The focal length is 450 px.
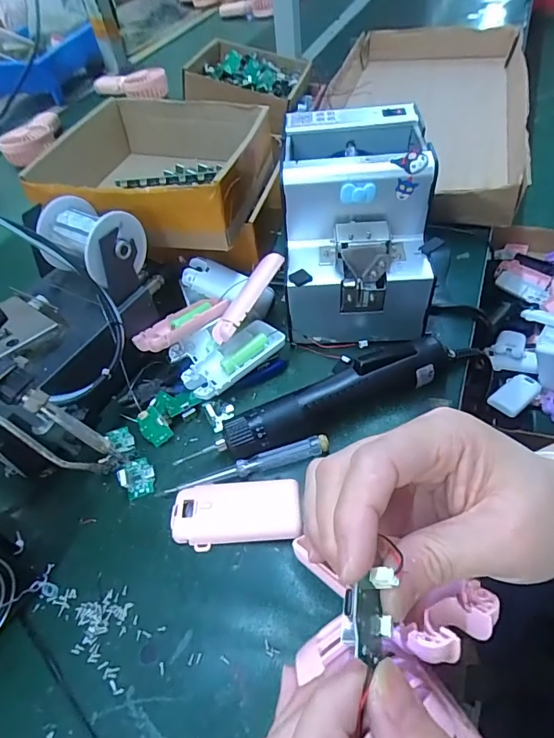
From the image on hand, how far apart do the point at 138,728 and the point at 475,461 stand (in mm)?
252

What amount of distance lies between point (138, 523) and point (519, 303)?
0.789 metres

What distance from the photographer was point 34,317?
367 mm

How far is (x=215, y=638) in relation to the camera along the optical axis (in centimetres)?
28.8

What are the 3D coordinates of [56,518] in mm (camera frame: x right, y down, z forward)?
(-172, 116, 348)

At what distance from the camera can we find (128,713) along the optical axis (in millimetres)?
268

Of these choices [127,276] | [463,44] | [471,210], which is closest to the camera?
[127,276]

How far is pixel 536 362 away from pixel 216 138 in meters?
0.584

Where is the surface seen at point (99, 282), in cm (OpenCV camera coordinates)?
(-14.8, -7.3, 37.3)

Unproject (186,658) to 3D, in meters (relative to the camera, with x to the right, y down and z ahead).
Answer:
(-0.057, 0.183, 0.282)

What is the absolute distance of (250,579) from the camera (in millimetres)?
307

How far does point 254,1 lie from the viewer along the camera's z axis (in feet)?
3.701

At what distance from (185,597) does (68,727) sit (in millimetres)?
93

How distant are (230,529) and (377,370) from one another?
0.549 ft

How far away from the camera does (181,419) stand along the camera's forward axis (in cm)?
39.3

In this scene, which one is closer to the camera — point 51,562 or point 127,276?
point 51,562

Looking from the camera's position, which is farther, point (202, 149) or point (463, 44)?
point (463, 44)

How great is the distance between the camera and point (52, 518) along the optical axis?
1.144ft

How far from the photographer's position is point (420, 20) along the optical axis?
5.982 ft

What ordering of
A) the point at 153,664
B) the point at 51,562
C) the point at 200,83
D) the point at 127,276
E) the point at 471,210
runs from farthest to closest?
the point at 200,83
the point at 471,210
the point at 127,276
the point at 51,562
the point at 153,664

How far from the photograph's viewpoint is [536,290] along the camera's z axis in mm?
847

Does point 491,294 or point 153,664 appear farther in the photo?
point 491,294

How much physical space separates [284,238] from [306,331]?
8.7 cm
